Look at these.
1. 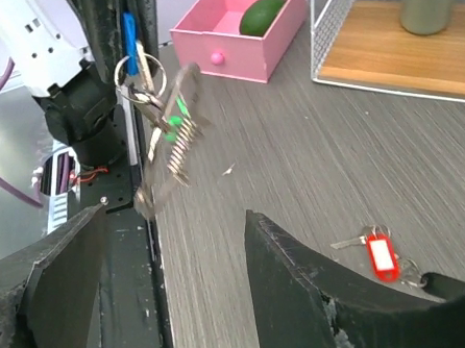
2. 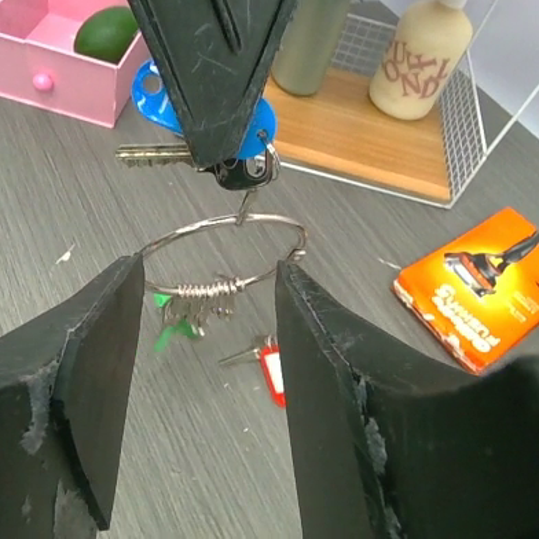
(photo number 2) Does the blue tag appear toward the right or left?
Left

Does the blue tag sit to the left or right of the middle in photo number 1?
Left

